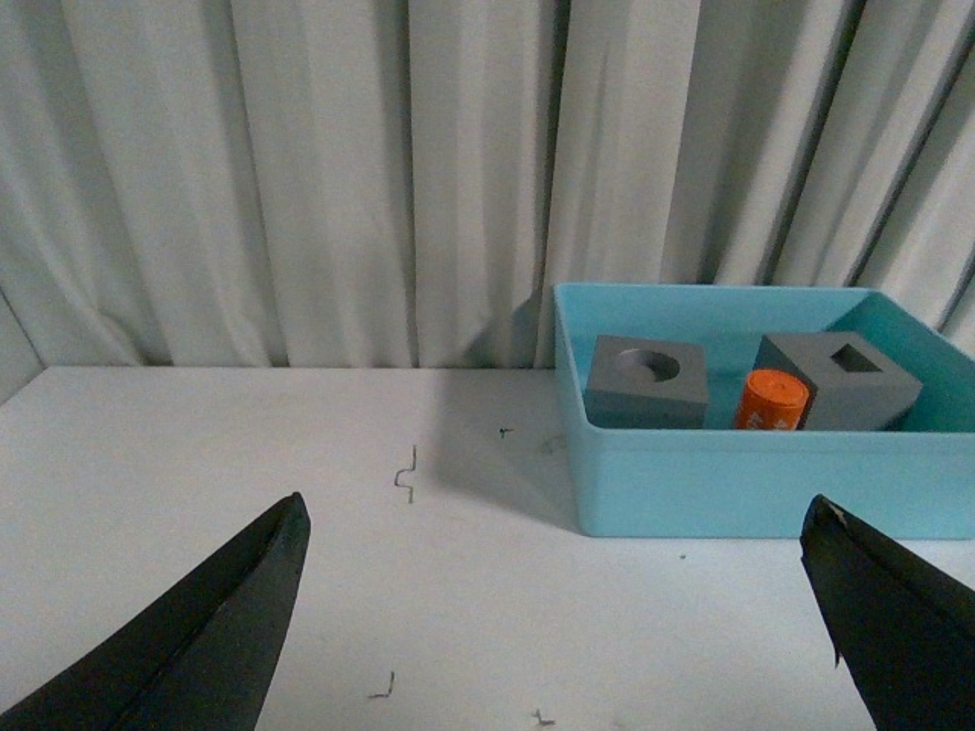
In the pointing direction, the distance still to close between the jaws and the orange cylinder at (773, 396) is 30.2 centimeters.
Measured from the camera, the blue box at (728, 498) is 41.6 centimeters away.
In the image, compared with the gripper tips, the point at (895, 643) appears lower.
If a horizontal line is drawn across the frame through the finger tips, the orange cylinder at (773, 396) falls above it.
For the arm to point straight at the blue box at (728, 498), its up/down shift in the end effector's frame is 21.3 centimeters down.
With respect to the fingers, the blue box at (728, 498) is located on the right.
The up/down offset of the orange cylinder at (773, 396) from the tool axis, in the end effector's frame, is 16.9 centimeters down.
